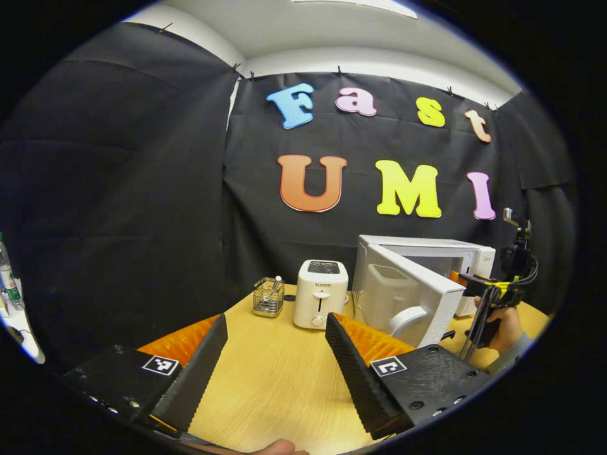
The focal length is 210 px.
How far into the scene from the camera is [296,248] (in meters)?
0.905

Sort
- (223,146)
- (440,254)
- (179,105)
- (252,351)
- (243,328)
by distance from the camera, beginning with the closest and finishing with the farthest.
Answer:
(252,351) < (243,328) < (440,254) < (179,105) < (223,146)

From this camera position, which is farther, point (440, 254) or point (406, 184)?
point (406, 184)

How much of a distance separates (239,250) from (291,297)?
0.402 m

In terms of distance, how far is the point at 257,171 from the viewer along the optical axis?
0.923 metres

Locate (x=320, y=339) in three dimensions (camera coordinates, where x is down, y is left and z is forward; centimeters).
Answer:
(29.5, -4.7, 40.6)

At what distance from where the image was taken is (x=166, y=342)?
0.261 ft

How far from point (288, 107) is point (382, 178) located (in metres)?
0.661

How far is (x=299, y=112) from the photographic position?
0.928 m

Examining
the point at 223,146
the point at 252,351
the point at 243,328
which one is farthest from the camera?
the point at 223,146

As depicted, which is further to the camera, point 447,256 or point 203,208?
point 203,208

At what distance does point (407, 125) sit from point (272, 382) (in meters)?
1.286

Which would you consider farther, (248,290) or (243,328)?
(248,290)

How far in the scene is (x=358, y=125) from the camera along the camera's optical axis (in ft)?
2.966

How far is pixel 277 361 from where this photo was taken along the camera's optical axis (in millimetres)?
308

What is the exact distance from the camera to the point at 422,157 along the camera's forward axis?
2.854 ft

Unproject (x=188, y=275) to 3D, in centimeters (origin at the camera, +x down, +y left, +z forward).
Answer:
(24.0, 49.7, 75.2)

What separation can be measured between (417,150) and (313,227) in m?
0.728

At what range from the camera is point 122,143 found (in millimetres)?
458

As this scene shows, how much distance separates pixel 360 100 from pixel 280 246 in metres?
1.014

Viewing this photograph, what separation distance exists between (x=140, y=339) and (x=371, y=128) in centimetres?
157.7

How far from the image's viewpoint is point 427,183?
86.2cm

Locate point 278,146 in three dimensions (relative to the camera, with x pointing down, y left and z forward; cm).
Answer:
(-45.6, 11.6, 92.7)
